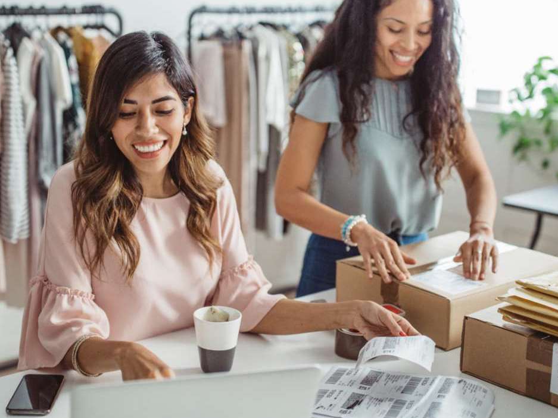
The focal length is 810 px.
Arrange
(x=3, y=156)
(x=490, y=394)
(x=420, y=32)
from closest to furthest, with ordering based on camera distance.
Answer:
(x=490, y=394)
(x=420, y=32)
(x=3, y=156)

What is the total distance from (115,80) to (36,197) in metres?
1.56

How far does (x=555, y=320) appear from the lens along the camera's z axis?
1390 mm

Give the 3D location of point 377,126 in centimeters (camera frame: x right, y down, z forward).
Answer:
(25, -21, 205)

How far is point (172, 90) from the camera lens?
61.8 inches

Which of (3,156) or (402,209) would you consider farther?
(3,156)

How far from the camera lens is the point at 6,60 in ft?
9.11

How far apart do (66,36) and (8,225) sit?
0.75 metres

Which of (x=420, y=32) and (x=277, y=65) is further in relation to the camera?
(x=277, y=65)

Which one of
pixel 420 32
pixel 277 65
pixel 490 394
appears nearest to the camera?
pixel 490 394

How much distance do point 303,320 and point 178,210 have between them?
337mm

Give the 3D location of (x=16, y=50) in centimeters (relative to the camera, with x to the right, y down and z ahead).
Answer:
(-94, -57, 286)

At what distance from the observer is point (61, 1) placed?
10.8 feet

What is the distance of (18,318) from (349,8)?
2097mm

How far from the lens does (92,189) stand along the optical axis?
60.3 inches

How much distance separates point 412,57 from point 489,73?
2277mm

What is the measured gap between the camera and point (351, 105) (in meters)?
2.01

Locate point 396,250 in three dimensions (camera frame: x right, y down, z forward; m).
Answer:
(0.25, 0.09, 1.72)

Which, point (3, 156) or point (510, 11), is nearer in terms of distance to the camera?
point (3, 156)

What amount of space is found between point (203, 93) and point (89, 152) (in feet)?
6.38

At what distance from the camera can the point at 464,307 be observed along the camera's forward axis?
5.26 ft

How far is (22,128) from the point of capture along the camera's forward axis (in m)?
2.83

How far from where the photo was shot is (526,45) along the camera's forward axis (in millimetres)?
3944
